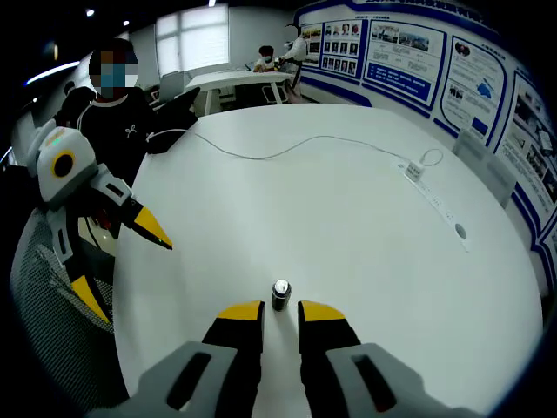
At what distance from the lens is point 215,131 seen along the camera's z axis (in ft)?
1.420

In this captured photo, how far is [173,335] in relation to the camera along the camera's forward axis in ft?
0.443

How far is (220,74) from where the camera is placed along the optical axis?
1932mm

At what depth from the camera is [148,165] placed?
1.092 ft

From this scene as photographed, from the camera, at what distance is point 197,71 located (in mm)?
2729

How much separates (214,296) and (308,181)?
22.4 centimetres

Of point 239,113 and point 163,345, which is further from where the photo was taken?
point 239,113

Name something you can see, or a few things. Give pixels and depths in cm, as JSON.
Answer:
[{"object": "pin", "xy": [280, 294], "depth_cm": 12.7}]

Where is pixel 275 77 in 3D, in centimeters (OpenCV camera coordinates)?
(-7.3, -145.4, 155.8)

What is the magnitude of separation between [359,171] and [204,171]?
29.6cm

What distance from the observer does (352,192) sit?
0.290 m

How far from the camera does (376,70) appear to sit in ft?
5.429

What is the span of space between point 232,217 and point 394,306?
9.38 inches

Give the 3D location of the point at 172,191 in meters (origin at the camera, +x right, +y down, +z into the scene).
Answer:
(-0.191, -0.040, 0.276)

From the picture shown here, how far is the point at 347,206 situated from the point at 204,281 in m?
0.222

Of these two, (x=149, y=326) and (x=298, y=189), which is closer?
(x=149, y=326)

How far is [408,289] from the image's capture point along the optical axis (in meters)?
0.177
